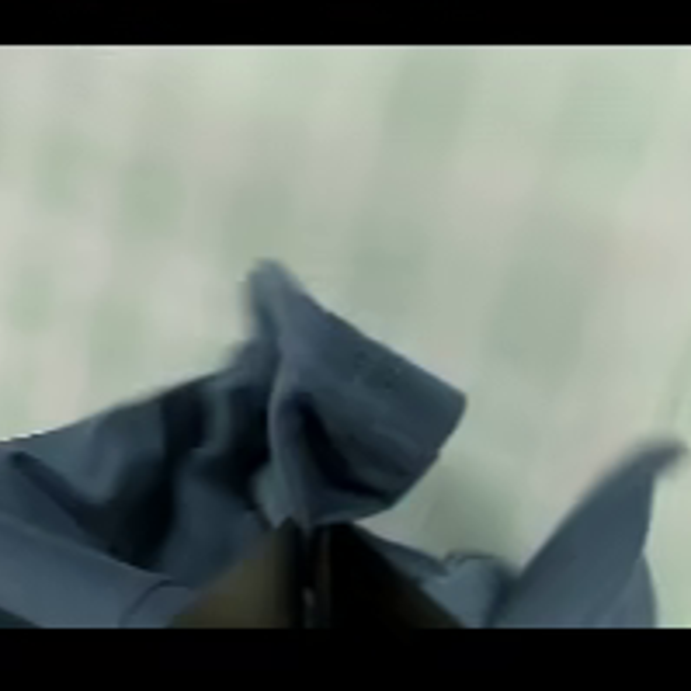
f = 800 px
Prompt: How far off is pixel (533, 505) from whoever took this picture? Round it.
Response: approximately 33 centimeters

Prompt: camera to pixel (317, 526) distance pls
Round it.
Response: approximately 19 centimeters

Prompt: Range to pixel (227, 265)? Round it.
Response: approximately 40 centimeters

